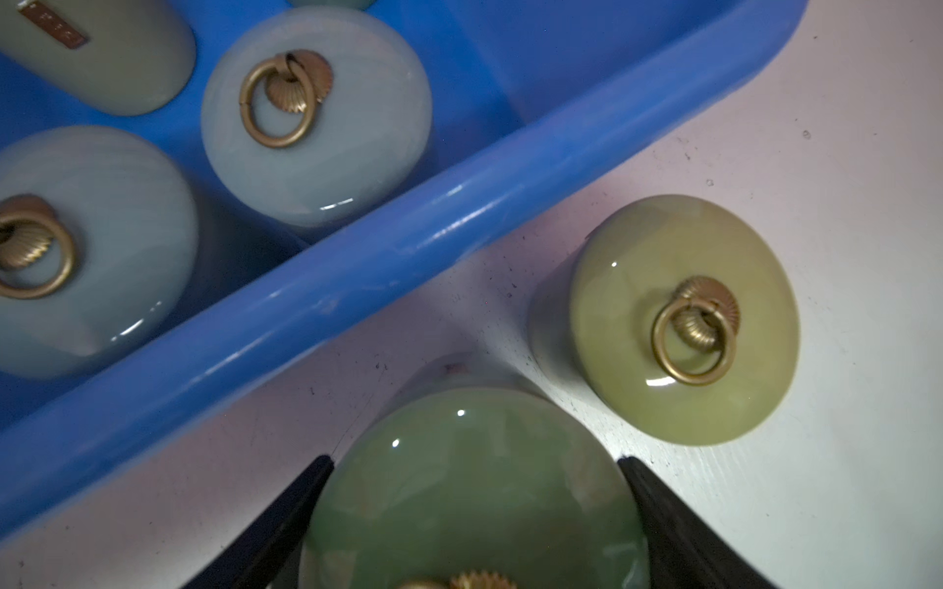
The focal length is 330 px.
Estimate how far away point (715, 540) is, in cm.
6.5
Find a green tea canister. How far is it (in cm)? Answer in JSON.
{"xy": [474, 499], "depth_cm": 6.8}
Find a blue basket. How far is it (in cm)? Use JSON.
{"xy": [357, 265], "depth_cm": 7.1}
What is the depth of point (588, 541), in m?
0.069
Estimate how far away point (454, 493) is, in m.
0.068
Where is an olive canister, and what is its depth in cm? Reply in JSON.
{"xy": [684, 322], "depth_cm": 10.0}
